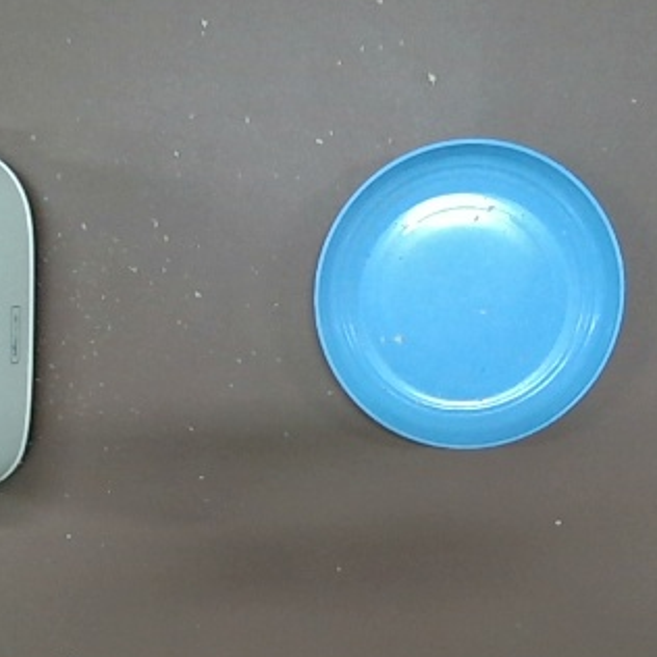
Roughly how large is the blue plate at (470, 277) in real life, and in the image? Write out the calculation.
True span ≈ 19.8 cm
Opposite edges: (468, 140), (468, 448)
Apparent span = 448 − 140 = 308 px
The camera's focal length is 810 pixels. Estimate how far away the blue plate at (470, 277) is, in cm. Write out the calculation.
Distance from the camera = focal length × true span / apparent span = 810 × 19.8 / 308 = 52.1 cm
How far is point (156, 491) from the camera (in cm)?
57.9
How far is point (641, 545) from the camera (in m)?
0.578
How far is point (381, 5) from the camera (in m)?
0.504
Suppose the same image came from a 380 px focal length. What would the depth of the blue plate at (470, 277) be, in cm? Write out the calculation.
Distance from the camera = focal length × true span / apparent span = 380 × 19.8 / 308 = 24.4 cm
